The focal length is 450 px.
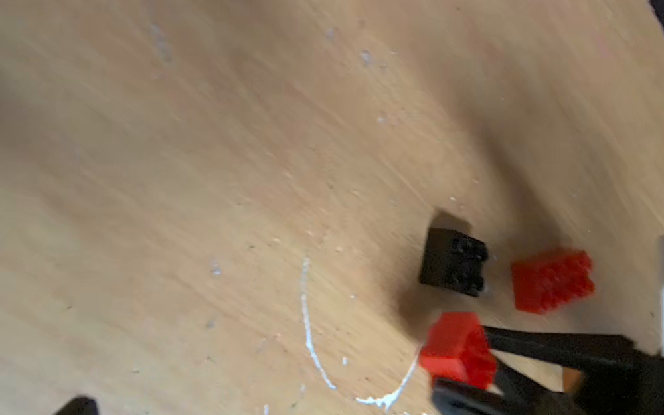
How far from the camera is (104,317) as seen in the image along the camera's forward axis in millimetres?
181

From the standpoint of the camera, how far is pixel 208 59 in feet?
0.66

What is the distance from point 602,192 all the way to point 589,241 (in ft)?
0.15

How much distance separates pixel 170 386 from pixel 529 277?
24.4 cm

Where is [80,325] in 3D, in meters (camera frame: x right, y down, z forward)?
(-0.100, 0.043, 0.176)

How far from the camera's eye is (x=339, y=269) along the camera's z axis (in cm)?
24.6

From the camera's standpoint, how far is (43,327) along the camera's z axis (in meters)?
0.17

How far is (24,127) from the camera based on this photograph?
162 millimetres

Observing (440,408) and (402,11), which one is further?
(402,11)

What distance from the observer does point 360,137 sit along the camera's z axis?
254 millimetres

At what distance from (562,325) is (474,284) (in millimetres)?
139

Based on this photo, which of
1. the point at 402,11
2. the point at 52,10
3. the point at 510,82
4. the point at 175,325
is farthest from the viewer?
the point at 510,82

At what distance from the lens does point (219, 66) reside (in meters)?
0.21

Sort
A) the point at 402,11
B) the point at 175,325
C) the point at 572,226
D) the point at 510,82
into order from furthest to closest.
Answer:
the point at 572,226 → the point at 510,82 → the point at 402,11 → the point at 175,325

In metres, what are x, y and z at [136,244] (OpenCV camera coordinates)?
(-0.083, 0.014, 0.187)

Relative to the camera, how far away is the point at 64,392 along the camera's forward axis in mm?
173

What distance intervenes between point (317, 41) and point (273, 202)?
0.09m

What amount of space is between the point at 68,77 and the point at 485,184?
25.9cm

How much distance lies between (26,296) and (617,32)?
0.50 m

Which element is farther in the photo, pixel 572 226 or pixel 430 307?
pixel 572 226

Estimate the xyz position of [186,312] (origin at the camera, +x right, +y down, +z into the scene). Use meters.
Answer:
(-0.065, 0.043, 0.200)

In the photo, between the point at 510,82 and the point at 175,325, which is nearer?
the point at 175,325

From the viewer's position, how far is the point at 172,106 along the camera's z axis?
0.19m
